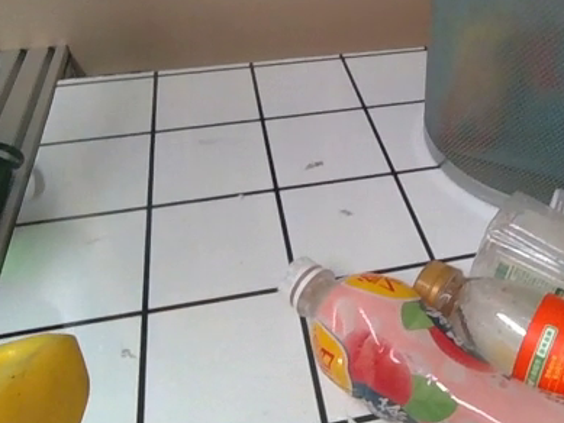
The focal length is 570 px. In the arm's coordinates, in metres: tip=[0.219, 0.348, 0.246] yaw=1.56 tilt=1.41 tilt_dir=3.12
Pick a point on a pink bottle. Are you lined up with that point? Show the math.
Pink bottle: at (467, 390)
Spot straight below the gripper: below the picture
Offset right in the picture ≈ 0.062 m
Offset up in the picture ≈ 0.097 m
Picture right, in the arm's axes = (cos(yaw), sin(yaw)) = (cos(1.56), sin(1.56)) = (0.011, 1.000)
Picture up, in the arm's axes = (-sin(yaw), cos(yaw)) = (-1.000, 0.011)
Move = offset right × picture right + offset up × picture up = 0.062 × (0.011, 1.000) + 0.097 × (-1.000, 0.011) = (-0.096, 0.063) m
Goal = tip + move = (0.219, 0.348) + (-0.096, 0.063) = (0.123, 0.411) m
Length of the move = √((-0.096)² + 0.063²) = 0.115 m
Lined up (within 0.02 m)? 0.115 ≥ 0.02, so no
